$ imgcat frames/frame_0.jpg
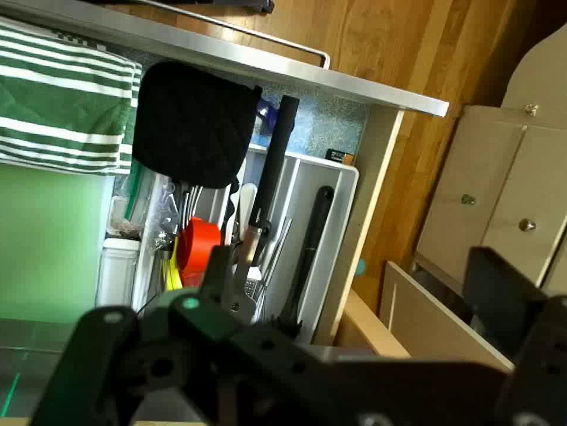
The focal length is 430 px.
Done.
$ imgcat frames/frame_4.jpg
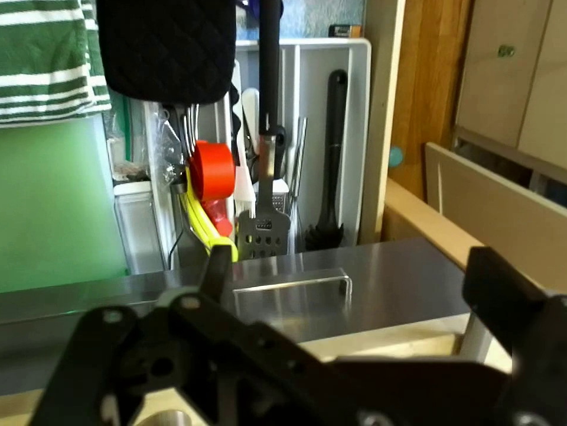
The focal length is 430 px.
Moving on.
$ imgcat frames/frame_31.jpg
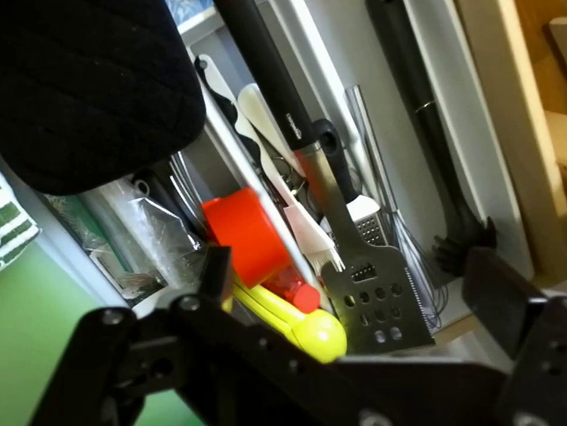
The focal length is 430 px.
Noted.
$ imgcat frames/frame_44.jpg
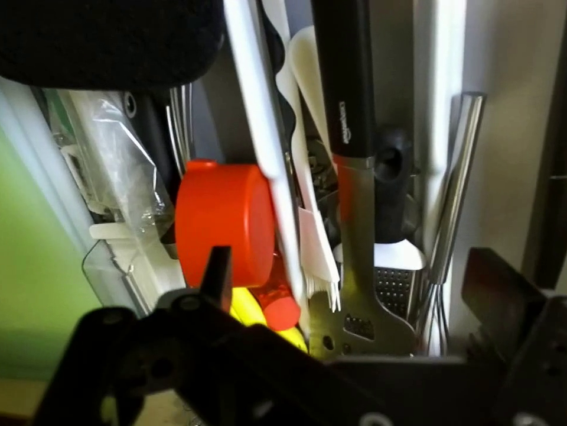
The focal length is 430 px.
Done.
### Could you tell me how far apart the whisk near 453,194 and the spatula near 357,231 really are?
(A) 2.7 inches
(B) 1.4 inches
A

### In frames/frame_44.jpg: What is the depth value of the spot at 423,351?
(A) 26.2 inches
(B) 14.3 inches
B

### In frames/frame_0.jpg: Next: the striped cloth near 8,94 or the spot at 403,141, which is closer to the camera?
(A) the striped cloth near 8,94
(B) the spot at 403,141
A

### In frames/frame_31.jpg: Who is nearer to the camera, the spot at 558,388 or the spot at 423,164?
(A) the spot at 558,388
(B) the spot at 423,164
A

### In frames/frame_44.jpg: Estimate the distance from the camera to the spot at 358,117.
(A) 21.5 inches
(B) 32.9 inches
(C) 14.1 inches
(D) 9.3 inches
D

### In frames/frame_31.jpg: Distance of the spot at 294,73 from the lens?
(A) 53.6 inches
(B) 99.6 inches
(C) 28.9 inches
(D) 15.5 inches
D

